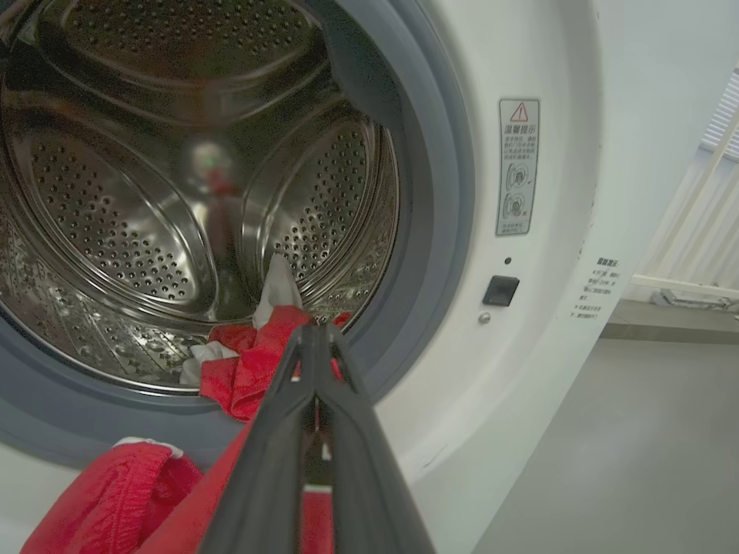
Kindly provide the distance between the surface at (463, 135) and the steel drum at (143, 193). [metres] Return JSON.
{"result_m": 0.423}
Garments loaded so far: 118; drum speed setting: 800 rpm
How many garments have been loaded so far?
118 garments
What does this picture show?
It shows a gripper with red and white fabric at the opening of a white washing machine.
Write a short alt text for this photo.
A gripper holds red fabric at the open door of a front-loading washing machine.
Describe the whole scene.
A front-loading washing machine stands open, showing a shiny metal drum with small holes and a grey rubber seal. Red fabric with some white parts hangs over the rim and into the drum, with dark gripper fingers in front of it. The machine's white front carries a warning label, and a grey floor can be seen to the right.
